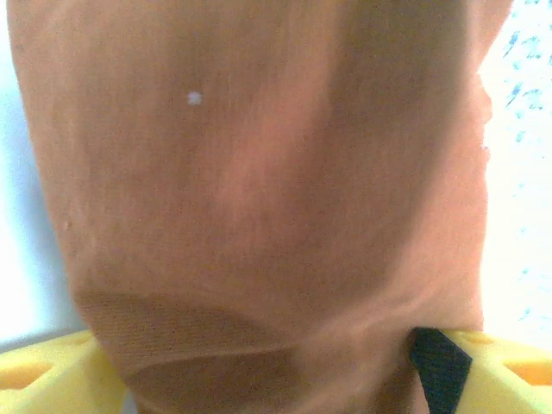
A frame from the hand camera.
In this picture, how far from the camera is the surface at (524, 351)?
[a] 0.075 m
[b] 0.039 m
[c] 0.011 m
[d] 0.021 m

a

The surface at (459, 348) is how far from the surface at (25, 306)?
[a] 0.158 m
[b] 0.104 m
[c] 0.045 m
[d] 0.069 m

b

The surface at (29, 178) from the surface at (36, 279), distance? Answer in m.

0.025 m.

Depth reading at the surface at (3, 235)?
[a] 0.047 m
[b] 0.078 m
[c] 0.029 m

b

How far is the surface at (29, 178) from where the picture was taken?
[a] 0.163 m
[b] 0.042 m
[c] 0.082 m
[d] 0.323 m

c

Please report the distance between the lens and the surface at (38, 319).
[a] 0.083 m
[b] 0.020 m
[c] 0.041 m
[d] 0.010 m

a

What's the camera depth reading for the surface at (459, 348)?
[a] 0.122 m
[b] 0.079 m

b

